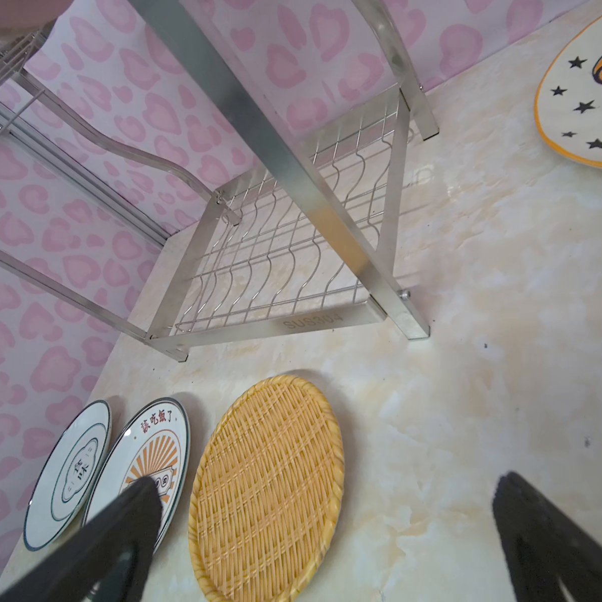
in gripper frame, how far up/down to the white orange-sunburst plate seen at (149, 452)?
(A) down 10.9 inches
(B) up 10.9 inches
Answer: A
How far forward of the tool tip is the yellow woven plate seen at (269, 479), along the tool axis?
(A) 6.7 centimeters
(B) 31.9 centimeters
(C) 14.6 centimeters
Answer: C
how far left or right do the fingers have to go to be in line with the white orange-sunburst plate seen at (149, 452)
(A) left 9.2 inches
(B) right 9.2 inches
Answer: A
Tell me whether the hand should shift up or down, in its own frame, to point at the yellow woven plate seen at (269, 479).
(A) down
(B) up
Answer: A
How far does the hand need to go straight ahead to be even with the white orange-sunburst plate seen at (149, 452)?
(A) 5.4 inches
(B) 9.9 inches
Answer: B
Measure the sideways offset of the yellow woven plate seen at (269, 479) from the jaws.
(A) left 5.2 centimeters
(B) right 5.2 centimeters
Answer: A
